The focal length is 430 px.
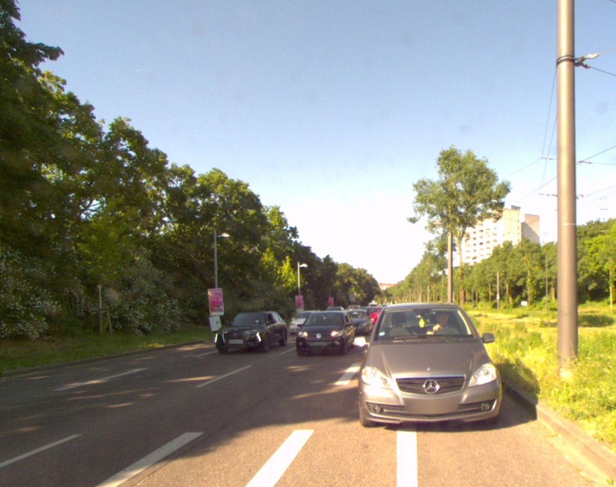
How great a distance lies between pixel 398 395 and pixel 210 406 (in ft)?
13.7

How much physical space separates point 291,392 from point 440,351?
4.15 meters

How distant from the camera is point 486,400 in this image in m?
4.54

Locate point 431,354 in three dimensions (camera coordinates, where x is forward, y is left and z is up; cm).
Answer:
(522, -159, -140)

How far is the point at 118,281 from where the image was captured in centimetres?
2552

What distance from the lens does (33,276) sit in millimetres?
19633

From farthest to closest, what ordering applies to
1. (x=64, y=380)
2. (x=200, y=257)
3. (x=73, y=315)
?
(x=200, y=257)
(x=73, y=315)
(x=64, y=380)

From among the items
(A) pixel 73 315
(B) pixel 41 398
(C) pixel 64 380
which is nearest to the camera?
(B) pixel 41 398

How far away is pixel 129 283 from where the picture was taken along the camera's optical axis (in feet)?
85.3

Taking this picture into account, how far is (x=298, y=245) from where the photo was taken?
5994 centimetres

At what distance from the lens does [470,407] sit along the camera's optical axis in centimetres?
445

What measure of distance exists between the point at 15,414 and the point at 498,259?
188 ft

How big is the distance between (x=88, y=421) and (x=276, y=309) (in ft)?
130

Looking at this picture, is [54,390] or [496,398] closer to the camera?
[496,398]

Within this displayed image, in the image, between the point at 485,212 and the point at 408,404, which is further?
the point at 485,212

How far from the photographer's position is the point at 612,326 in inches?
788

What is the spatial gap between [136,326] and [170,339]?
1712 millimetres

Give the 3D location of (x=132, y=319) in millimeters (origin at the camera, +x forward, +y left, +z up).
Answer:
(22482, 8206, -3771)

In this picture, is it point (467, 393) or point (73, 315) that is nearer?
point (467, 393)

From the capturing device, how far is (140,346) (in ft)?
62.2

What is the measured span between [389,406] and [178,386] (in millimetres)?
6816

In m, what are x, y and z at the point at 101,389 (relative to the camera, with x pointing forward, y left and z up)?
(10.31, 4.51, -3.31)

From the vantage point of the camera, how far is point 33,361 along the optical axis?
49.9 ft
